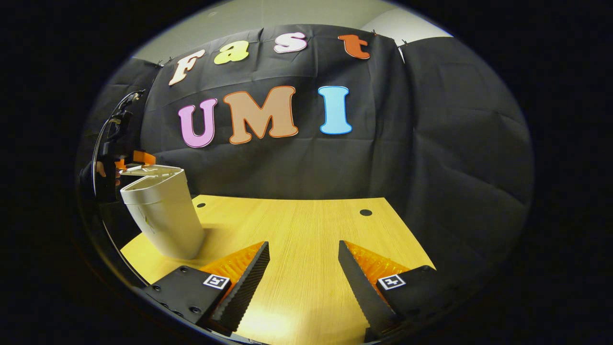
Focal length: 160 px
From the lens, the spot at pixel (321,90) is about 24.7 inches away.
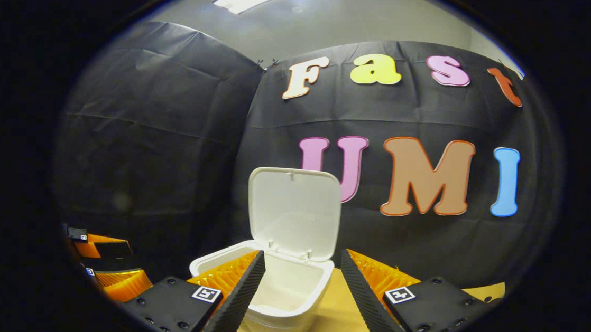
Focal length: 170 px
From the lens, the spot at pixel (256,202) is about 15.1 inches away.
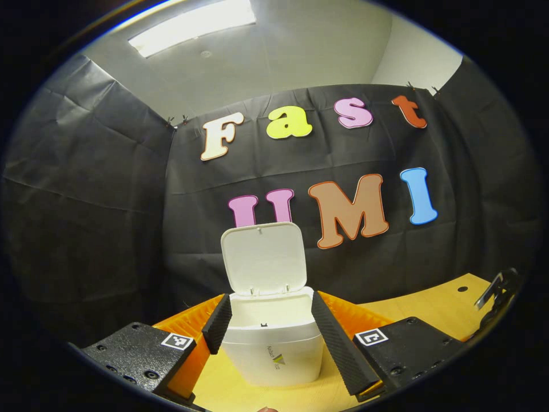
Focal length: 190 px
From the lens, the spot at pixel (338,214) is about 29.1 inches away.
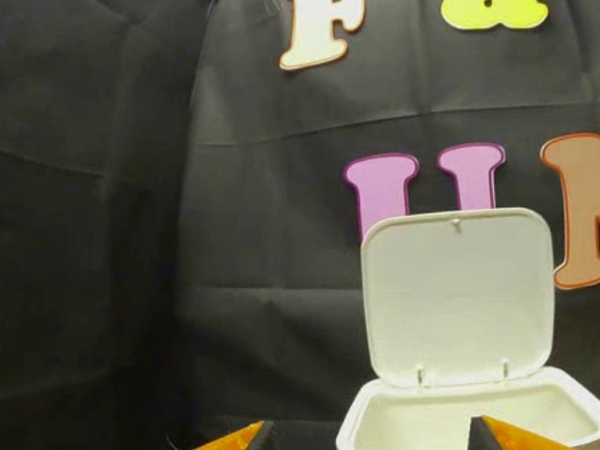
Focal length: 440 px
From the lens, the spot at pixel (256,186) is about 38.0 inches away.
